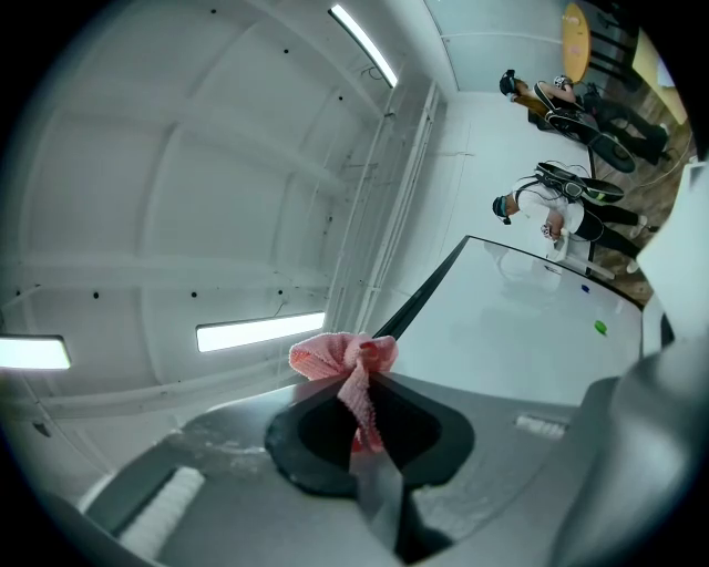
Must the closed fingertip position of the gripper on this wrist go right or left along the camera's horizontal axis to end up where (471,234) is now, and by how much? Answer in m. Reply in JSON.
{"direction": "right", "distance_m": 1.567}

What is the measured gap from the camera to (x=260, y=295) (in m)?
1.991

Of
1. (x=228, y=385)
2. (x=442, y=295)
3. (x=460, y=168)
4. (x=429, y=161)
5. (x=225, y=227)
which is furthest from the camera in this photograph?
(x=429, y=161)

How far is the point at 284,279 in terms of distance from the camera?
219.4cm

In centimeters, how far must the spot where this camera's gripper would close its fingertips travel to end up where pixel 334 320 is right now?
255.5

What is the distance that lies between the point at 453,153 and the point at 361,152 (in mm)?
1552

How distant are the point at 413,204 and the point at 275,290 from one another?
2481mm

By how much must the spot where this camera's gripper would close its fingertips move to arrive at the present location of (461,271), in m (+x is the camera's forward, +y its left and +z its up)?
(0.217, -0.212, 0.085)

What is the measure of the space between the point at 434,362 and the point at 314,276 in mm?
2550

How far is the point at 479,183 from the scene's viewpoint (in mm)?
1917

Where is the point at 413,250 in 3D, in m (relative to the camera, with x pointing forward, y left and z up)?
(2.502, -0.851, 0.553)

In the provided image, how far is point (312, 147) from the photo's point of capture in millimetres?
1853

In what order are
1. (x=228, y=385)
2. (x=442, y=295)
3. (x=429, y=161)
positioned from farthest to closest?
(x=429, y=161) → (x=228, y=385) → (x=442, y=295)

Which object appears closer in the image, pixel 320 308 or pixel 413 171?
pixel 413 171

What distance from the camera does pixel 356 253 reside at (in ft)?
8.679

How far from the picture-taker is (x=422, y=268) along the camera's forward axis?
2430 mm

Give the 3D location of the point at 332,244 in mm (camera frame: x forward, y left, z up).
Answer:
(2749, 441, 711)

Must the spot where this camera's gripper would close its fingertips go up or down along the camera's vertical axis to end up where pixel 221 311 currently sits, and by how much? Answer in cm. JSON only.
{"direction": "down", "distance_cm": 24.6}

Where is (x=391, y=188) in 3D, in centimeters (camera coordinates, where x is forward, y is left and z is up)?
(244.1, -52.2, 157.2)

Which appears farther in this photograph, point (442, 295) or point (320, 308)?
point (320, 308)

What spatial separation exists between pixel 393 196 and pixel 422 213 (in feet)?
1.722

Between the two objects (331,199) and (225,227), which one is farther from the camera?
(331,199)

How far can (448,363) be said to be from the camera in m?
0.134

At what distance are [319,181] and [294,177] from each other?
38.4cm

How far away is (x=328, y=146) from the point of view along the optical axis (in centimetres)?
200.3

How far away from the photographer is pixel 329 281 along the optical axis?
9.229 feet

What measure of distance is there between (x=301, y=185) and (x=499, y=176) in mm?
2820
